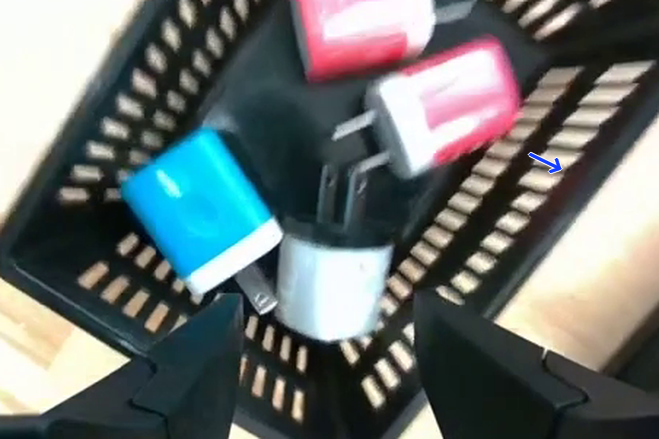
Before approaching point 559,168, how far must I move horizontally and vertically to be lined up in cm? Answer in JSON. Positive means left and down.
{"left_cm": -6.1, "down_cm": -2.8}
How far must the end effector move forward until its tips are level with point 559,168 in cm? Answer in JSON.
{"result_cm": 3.1}
